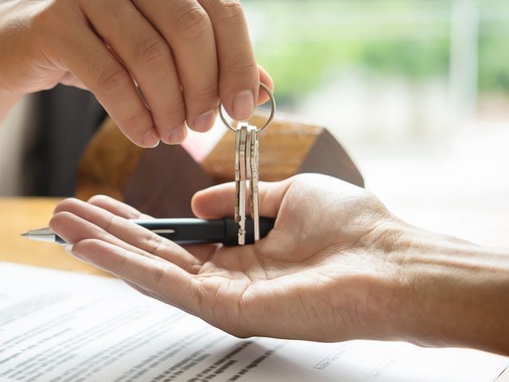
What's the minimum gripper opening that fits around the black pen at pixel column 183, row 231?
1.1 cm.
